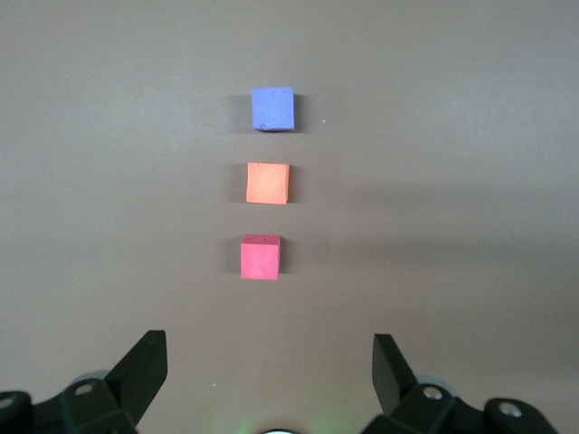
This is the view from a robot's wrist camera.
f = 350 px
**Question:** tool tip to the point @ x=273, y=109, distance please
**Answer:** 42.0 centimeters

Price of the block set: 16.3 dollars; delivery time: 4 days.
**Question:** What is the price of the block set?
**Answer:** 16.3 dollars

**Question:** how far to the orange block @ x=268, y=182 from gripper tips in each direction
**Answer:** 2.8 centimeters to the left, 8.8 centimeters up and 39.0 centimeters forward

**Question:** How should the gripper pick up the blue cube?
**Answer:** Grip it gently by two opposite sides.

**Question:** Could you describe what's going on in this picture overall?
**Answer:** Three small cubes, one blue, one orange and one pink, sit in a rough line on a plain grey surface. Two black gripper fingers reach in from the bottom corners of the view.

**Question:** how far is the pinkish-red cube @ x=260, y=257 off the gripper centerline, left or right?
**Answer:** 4.2 centimeters to the left

